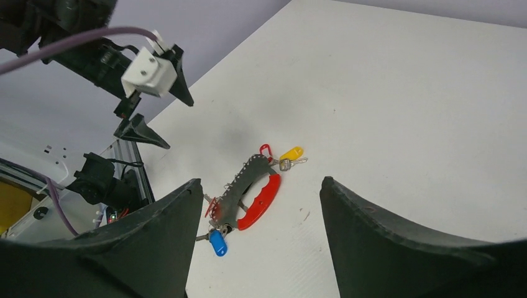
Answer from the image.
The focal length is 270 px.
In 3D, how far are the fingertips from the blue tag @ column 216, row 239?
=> 35.6cm away.
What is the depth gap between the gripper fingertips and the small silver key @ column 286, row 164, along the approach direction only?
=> Looks like 21.7cm.
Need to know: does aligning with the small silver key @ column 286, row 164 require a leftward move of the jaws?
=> nope
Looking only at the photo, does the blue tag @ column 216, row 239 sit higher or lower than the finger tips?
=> In the photo, the blue tag @ column 216, row 239 appears lower than the finger tips.
